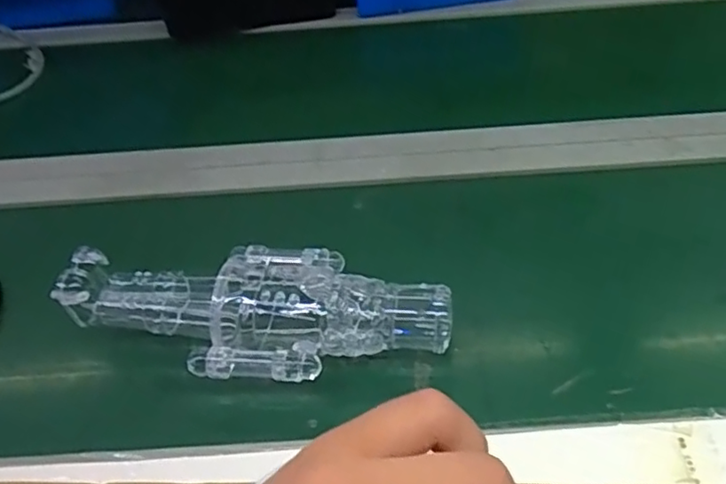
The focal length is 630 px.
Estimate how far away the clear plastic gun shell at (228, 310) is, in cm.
49.2
